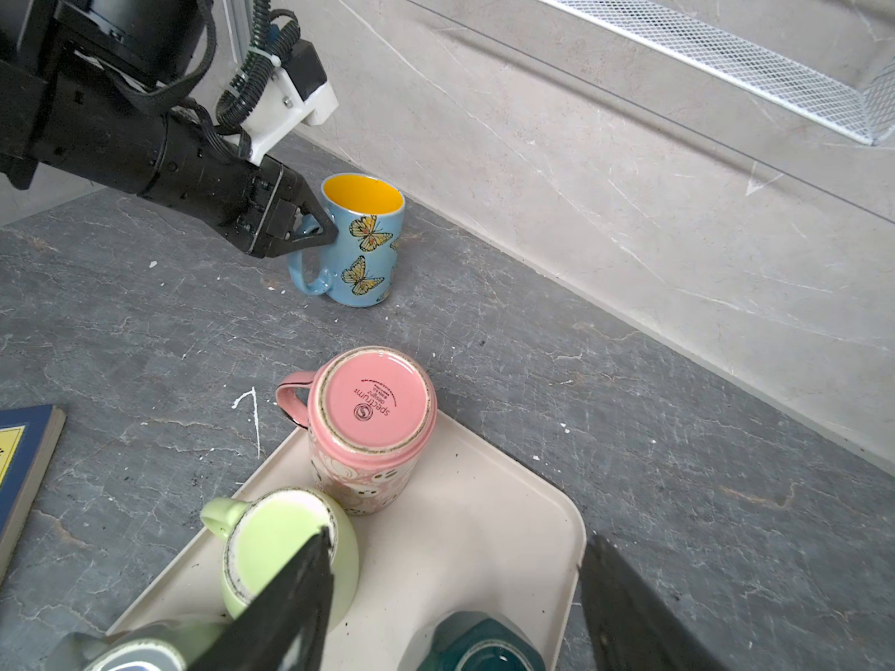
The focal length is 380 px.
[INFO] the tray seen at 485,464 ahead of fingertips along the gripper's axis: 21.4 cm
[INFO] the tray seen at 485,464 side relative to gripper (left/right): right
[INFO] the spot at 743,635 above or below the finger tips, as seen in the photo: below
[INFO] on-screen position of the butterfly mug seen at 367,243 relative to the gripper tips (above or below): above
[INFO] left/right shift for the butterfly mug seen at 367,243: 10.0 cm left
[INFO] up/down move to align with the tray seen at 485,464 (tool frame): 18.1 cm down
